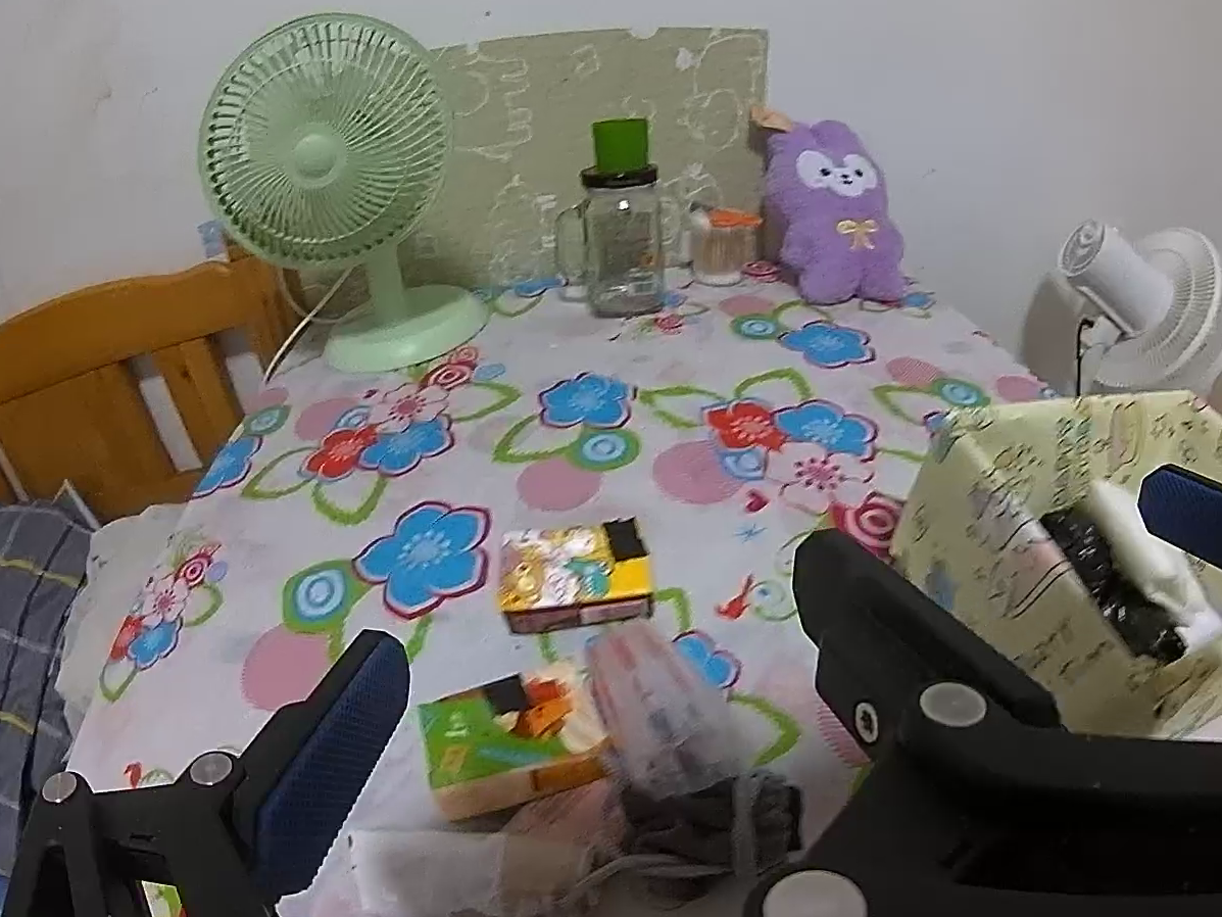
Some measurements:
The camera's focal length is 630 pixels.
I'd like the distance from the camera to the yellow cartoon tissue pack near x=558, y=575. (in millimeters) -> roughly 293 millimeters
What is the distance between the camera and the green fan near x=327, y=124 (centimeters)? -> roughly 36.5 centimeters
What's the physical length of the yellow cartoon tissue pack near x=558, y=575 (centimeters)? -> roughly 7.3 centimeters
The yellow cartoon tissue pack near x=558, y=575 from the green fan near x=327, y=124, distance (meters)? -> roughly 0.367 meters
